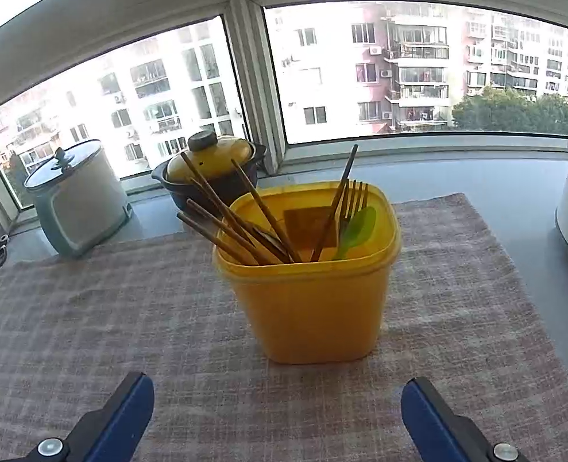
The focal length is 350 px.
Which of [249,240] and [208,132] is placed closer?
[249,240]

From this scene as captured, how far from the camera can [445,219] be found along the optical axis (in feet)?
1.595

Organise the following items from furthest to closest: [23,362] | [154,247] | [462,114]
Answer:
1. [462,114]
2. [154,247]
3. [23,362]

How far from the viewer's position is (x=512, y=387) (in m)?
0.267

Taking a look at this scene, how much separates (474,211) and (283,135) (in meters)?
0.381

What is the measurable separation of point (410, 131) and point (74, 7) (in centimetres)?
68.7

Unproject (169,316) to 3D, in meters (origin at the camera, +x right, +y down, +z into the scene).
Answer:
(-0.141, 0.104, 0.410)

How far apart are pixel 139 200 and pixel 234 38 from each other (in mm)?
372

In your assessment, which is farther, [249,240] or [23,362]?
[23,362]

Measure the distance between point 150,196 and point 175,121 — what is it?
0.531 feet

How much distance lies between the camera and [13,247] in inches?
25.54

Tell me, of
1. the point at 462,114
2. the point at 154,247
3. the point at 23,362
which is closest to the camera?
the point at 23,362

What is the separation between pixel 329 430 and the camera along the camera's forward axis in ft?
0.894

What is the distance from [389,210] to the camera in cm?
28.4

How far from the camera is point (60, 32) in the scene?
469mm

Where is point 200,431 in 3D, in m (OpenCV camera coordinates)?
(-0.078, 0.186, 0.285)

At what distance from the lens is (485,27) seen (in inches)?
21.06

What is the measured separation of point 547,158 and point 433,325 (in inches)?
22.79

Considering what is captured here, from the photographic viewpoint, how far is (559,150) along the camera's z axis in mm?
635

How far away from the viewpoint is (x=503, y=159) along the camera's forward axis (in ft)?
2.044

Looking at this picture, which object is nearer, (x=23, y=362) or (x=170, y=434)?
(x=170, y=434)

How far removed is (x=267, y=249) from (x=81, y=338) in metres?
0.293

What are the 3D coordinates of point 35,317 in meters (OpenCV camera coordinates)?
(-0.392, 0.123, 0.445)
